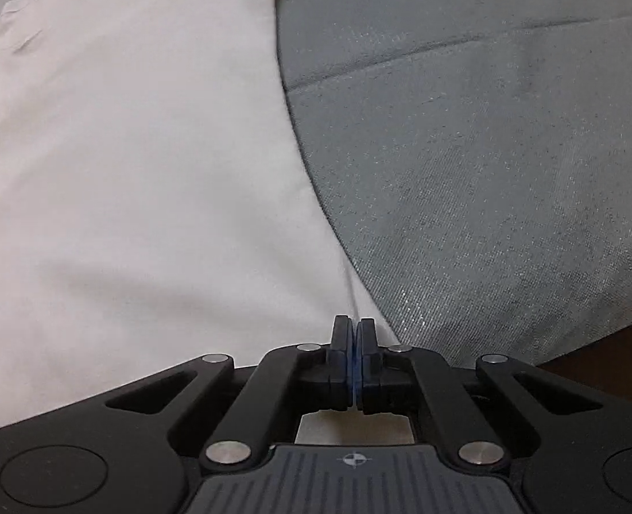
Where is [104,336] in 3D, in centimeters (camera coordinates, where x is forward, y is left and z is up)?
(20.9, 11.4, -4.4)

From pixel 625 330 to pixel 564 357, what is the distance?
3.6 centimetres

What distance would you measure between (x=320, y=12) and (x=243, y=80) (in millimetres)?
74

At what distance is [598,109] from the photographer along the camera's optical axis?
19.8 cm

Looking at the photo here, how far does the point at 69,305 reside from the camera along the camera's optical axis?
0.218 m

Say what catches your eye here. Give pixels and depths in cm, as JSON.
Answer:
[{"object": "grey bed cover", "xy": [532, 128], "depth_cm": 20.2}, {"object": "white long-sleeved shirt", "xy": [101, 128], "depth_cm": 25.3}]

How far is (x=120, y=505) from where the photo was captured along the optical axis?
0.046 metres

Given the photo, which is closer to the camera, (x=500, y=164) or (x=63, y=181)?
(x=500, y=164)

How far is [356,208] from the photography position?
0.675 feet

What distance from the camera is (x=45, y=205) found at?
0.798ft

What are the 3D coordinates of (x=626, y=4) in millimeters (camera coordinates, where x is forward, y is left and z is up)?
(217, -230, 187)

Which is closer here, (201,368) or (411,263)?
(201,368)

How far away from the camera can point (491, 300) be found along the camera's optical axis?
18.1 centimetres

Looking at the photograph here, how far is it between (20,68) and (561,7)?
451 mm

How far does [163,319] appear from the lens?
0.205 m

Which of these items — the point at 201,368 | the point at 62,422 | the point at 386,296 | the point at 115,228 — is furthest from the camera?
the point at 115,228

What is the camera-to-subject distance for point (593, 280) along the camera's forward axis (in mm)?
173
